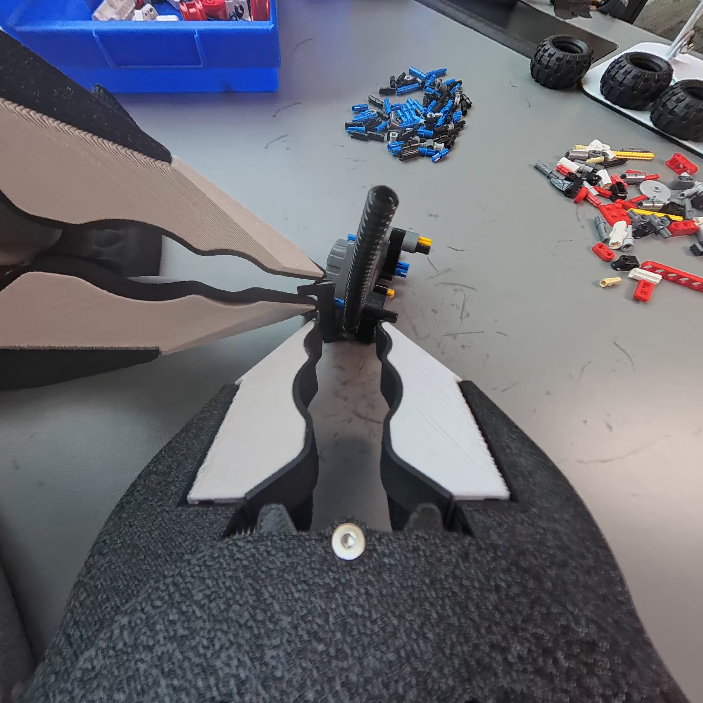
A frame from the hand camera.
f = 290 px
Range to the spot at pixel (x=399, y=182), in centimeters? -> Depth: 24.4 cm.
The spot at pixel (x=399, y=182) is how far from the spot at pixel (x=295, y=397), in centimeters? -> Best guess: 22.5 cm.
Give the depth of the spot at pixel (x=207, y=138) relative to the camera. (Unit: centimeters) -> About 25.9 cm.
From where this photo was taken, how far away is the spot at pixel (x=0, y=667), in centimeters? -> It's about 10.6 cm away.
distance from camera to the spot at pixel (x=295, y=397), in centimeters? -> Approximately 8.9 cm.
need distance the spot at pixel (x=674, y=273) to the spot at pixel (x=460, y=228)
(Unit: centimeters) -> Estimated: 14.8 cm.
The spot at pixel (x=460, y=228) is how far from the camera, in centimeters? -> The depth is 22.6 cm.
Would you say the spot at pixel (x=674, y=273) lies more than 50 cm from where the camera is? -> No
